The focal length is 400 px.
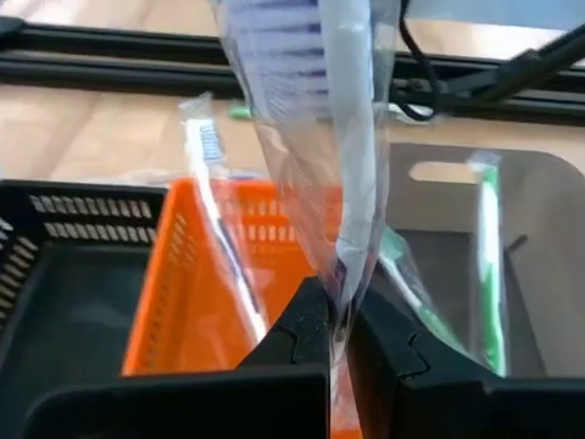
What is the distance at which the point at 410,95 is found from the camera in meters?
0.366

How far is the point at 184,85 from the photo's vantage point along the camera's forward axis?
0.370 meters

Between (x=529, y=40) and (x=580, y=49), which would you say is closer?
(x=580, y=49)

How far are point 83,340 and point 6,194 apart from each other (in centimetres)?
10.1

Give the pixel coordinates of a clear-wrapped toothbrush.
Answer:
(319, 148)

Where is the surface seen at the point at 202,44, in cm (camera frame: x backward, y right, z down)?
(-39.3, -8.9, -17.3)

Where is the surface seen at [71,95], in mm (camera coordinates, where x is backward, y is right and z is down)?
(-370, -206, -115)

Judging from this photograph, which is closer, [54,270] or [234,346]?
[234,346]

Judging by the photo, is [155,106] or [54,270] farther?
[155,106]

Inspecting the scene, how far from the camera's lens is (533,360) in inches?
9.76

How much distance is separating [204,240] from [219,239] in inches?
2.01

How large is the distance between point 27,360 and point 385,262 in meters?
0.230

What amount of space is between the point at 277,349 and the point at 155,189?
0.660ft

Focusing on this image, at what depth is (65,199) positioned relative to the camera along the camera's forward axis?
25.0 cm

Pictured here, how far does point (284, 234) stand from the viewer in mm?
275

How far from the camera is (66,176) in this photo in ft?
1.040

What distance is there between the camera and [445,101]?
1.191 feet

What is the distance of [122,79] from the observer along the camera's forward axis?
36.8 cm
